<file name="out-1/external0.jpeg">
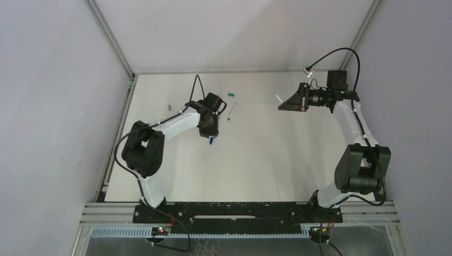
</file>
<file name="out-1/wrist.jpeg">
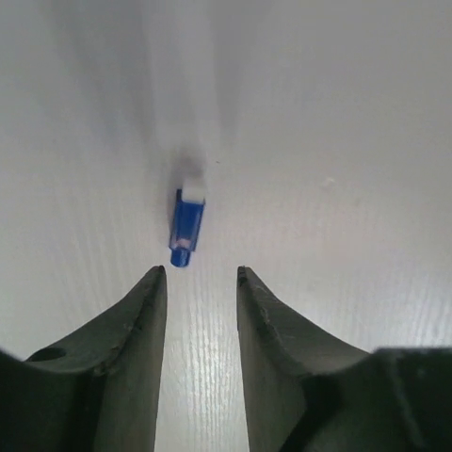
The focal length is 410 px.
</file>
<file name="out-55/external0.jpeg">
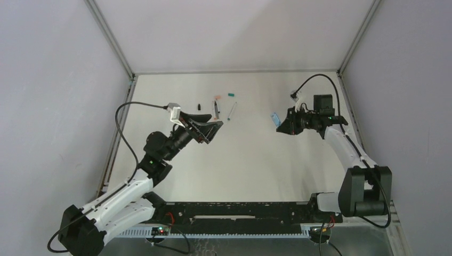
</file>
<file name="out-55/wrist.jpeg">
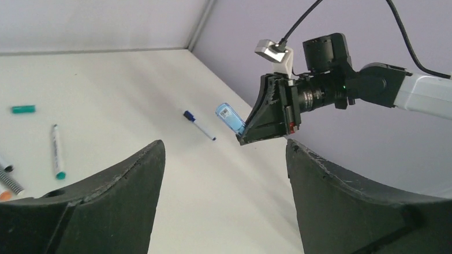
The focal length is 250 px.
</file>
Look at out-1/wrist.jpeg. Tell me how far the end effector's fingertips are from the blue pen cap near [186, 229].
about 26 millimetres
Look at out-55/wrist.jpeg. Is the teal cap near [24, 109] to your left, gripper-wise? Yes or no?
yes
